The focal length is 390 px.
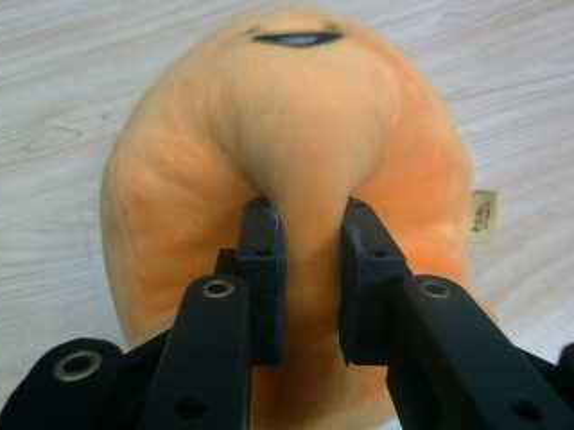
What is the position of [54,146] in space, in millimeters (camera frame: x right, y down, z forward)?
(-133, -40, 216)

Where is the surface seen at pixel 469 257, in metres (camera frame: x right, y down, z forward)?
(0.088, 0.021, 0.194)

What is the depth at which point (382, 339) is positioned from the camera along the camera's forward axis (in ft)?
0.273

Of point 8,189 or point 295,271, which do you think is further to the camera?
point 8,189

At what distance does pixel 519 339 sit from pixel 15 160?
0.274 metres

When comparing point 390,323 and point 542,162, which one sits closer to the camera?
point 390,323

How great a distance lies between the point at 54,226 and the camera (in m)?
0.196

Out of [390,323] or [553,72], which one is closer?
[390,323]

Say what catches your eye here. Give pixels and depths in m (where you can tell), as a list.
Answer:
- small side tag (483, 214): 0.204 m
- orange plush toy (291, 180)

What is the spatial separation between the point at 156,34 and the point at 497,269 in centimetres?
24.5

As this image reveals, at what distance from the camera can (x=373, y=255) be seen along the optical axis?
0.083 meters

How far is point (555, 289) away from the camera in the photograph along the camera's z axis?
0.190 metres

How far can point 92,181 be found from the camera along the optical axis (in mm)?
206

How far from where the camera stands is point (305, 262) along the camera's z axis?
0.097m

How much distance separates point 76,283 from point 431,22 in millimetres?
265

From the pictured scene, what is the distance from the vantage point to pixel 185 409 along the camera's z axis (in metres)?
0.049

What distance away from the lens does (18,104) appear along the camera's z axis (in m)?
0.227

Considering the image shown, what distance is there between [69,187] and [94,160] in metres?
0.020
